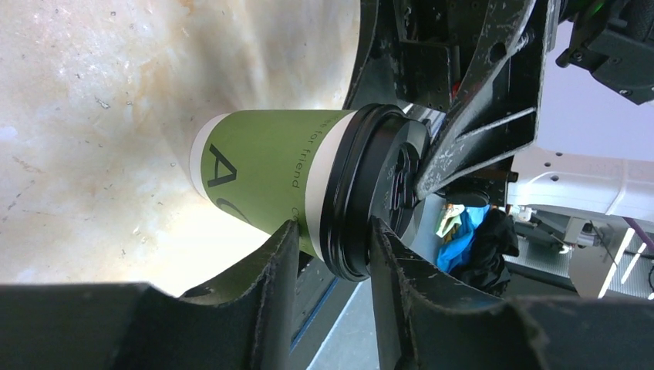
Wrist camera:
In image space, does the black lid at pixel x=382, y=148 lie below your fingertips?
No.
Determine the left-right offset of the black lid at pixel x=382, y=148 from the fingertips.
0.8 inches right.
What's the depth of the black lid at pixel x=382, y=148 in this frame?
Around 5.3 inches.
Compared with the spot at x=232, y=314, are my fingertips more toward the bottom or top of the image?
Top.
